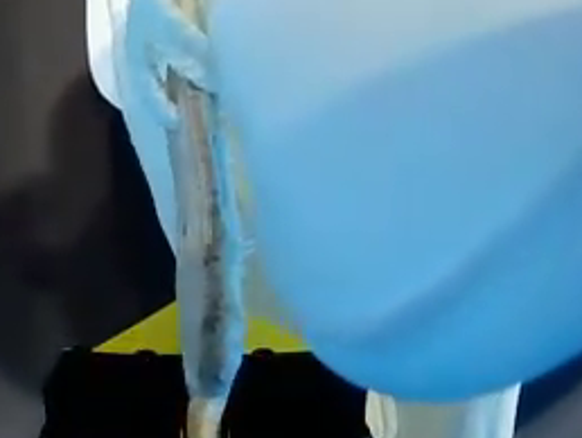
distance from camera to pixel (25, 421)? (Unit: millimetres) 179
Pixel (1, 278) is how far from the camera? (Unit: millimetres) 169
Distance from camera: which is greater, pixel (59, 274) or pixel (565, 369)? pixel (565, 369)
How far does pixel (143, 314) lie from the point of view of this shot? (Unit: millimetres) 182
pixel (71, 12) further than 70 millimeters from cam yes
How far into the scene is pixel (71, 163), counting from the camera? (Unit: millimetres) 168
